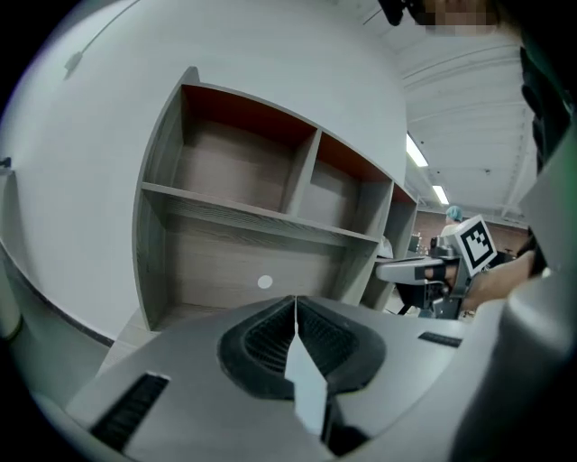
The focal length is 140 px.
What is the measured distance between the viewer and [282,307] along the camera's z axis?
9.1cm

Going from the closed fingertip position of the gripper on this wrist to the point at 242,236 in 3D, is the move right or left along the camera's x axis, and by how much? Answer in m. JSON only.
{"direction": "left", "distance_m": 0.146}

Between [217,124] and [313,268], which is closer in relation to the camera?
[217,124]

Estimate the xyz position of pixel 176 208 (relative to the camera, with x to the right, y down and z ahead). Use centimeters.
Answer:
(-28.9, -5.5, 28.3)

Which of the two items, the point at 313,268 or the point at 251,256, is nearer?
the point at 251,256

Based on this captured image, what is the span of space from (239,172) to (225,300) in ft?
1.30

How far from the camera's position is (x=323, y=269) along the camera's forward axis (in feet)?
1.67

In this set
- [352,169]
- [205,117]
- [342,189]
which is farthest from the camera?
[342,189]

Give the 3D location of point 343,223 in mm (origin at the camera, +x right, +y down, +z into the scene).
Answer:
(206, -28, 503)

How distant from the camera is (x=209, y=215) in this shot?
31.9 cm

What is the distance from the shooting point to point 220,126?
0.29 meters

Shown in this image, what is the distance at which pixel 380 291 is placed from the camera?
1.879 ft

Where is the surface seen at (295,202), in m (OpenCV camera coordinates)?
(0.011, -0.062, 0.294)

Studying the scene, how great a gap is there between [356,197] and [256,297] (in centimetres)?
52.9

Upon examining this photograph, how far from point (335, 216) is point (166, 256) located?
0.56 meters

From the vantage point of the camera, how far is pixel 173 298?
12.62 inches

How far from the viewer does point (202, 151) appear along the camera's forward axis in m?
0.29

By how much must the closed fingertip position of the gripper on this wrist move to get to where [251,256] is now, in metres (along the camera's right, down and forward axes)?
(-0.127, 0.025, 0.287)

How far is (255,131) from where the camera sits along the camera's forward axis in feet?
1.03

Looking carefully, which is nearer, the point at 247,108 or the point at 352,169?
the point at 247,108

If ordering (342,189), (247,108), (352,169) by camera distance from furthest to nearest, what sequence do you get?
(342,189), (352,169), (247,108)

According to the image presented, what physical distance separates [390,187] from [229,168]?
50.2 centimetres

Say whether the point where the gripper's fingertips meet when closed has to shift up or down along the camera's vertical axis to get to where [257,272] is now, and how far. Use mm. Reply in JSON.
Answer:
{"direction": "down", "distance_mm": 81}

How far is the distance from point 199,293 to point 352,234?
485 millimetres

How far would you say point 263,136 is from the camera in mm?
336

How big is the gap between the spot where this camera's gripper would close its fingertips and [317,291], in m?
0.47

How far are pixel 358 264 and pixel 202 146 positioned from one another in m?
0.62
